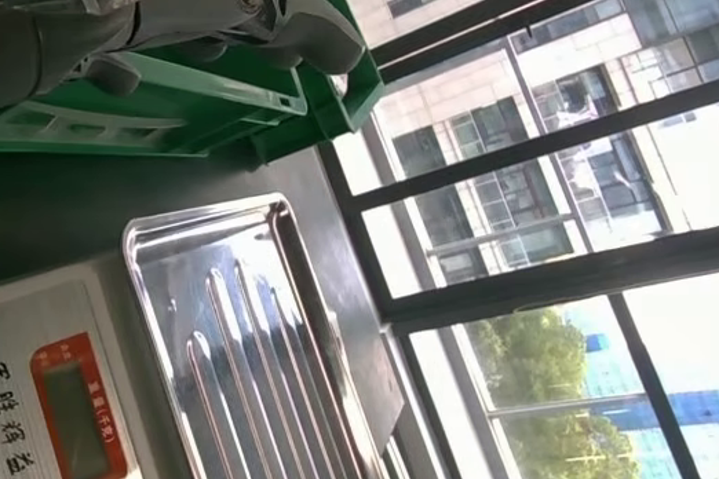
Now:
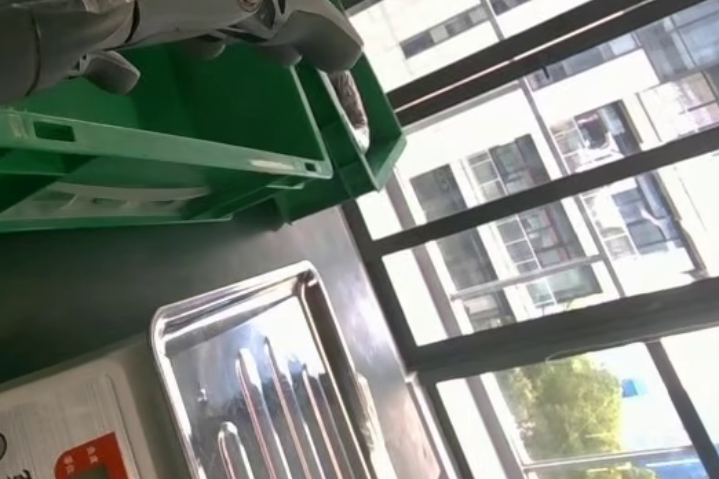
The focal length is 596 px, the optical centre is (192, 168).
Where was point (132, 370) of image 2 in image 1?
[106, 279]
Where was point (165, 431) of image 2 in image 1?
[135, 332]
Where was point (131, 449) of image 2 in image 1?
[103, 347]
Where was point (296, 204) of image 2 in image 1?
[274, 146]
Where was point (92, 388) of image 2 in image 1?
[67, 292]
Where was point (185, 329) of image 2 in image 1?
[157, 241]
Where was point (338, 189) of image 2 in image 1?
[313, 129]
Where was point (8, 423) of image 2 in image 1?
out of view
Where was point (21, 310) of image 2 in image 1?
out of view
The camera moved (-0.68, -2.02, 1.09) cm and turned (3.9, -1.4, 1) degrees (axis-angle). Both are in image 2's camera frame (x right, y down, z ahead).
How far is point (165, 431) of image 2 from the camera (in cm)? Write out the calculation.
Same point in image 1: (135, 332)
Lens distortion: small
Without the rotation = (135, 332) rotated by (-3.9, 1.4, -1) degrees = (152, 377)
Parallax in y = 377 - 431 = -54 px
Pixels from centre = 377 - 168 = 209 px
Depth = (focal length * move down - pixels from centre * move ahead) / parallax = (596 * (-2.02) - 209 * 1.09) / (-54) = (-1203.92 - 227.81) / (-54) = -1431.73 / (-54) = 26.5 cm
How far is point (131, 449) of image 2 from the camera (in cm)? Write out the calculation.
Same point in image 1: (103, 347)
Lens distortion: small
Without the rotation = (103, 347) rotated by (-3.9, 1.4, -1) degrees = (119, 393)
Parallax in y = 393 - 449 = -56 px
Pixels from centre = 393 - 168 = 225 px
Depth = (focal length * move down - pixels from centre * move ahead) / parallax = (596 * (-2.02) - 225 * 1.09) / (-56) = (-1203.92 - 245.25) / (-56) = -1449.17 / (-56) = 25.9 cm
